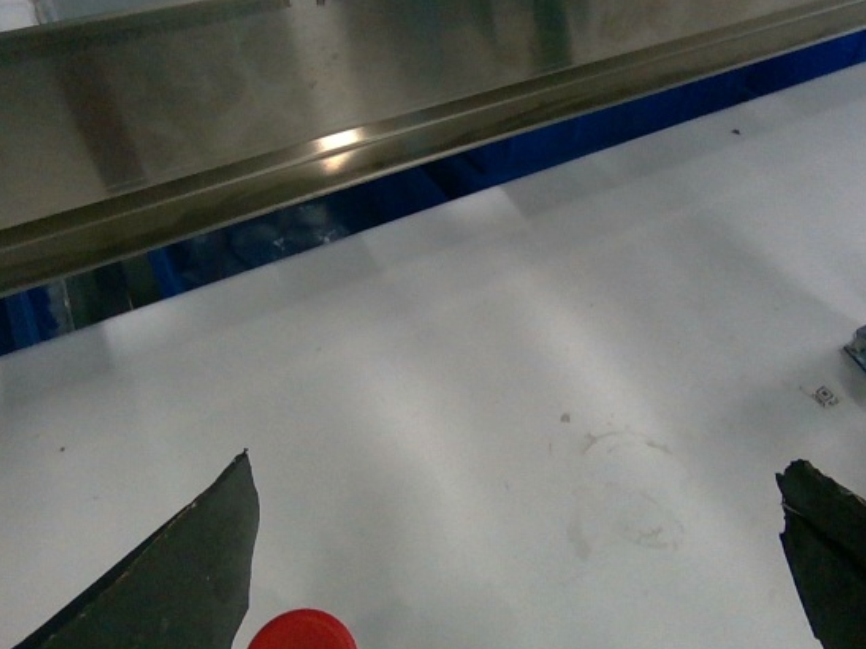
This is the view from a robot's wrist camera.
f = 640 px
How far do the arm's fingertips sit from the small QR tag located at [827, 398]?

0.337 metres.

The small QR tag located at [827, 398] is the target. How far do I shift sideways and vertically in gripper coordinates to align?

0.208 metres right; 0.139 metres down.

